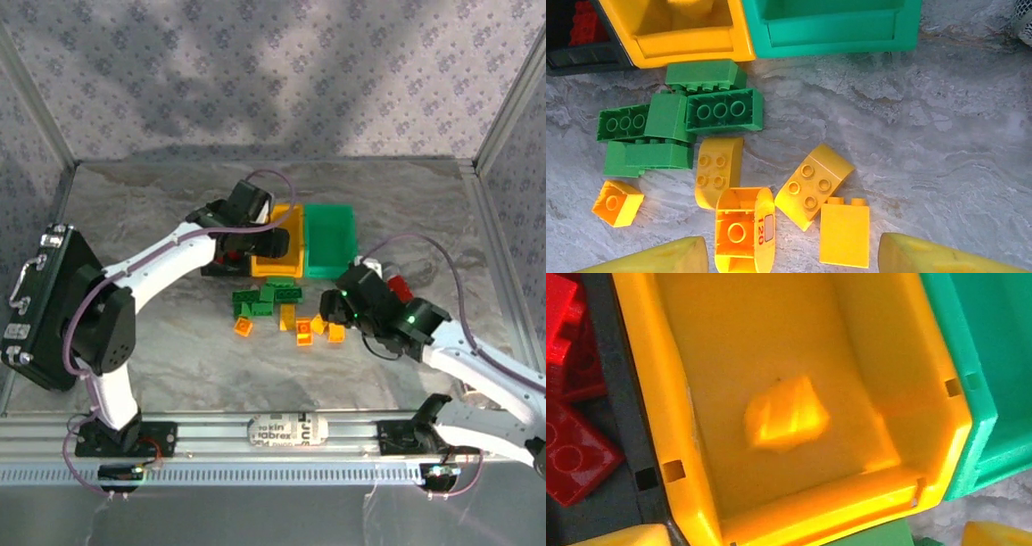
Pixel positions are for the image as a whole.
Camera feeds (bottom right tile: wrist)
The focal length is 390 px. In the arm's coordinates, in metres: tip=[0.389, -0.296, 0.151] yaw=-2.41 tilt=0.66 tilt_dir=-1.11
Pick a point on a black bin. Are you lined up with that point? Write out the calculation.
Black bin: at (599, 312)
Spot straight below the gripper: (775, 511)
Gap right in the image ~ -0.068 m
Gap up in the image ~ 0.074 m
Image right, in the arm's axes = (cos(yaw), sin(yaw)) = (cos(-2.41), sin(-2.41)) = (-0.744, -0.668)
Image up, in the arm's axes = (-sin(yaw), cos(yaw)) = (0.668, -0.744)
Move = gap right * image right + gap up * image up = -0.068 * (-0.744, -0.668) + 0.074 * (0.668, -0.744) = (0.100, -0.010) m
Goal = tip + move = (0.389, -0.296) + (0.100, -0.010) = (0.489, -0.306) m
Length of the move = sqrt(0.100**2 + (-0.010)**2) = 0.100 m
Lined up (within 0.02 m)? 0.100 >= 0.02, so no
